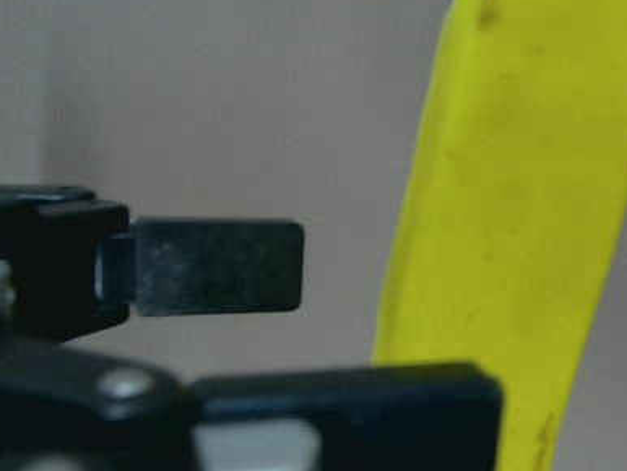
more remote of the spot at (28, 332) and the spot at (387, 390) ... the spot at (28, 332)
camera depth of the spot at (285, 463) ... 7 centimeters
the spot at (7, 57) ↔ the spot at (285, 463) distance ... 53 centimeters
